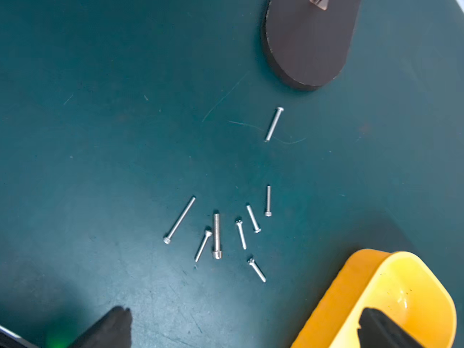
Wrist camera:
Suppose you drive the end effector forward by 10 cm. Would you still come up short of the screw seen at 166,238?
Yep.
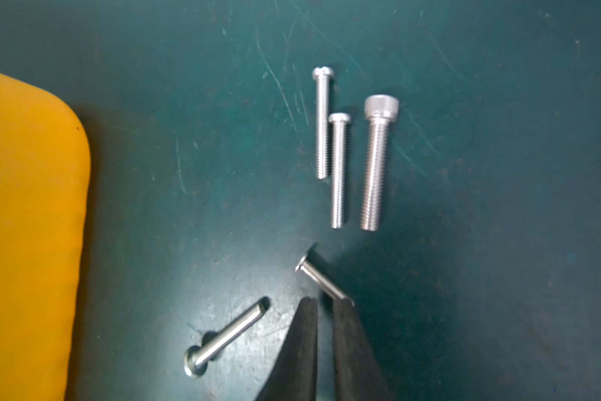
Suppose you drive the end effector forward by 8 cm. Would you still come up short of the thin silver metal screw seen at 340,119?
Nope.
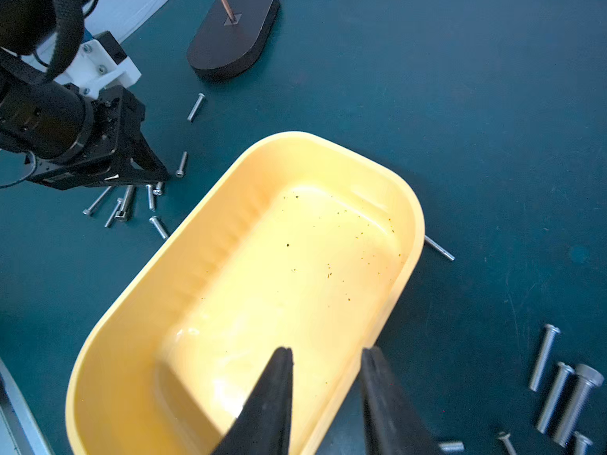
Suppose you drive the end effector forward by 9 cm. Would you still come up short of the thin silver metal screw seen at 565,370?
Nope.
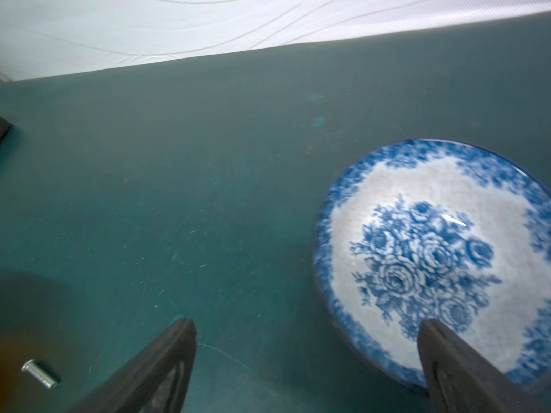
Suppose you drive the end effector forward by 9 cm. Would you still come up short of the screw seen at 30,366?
Nope.
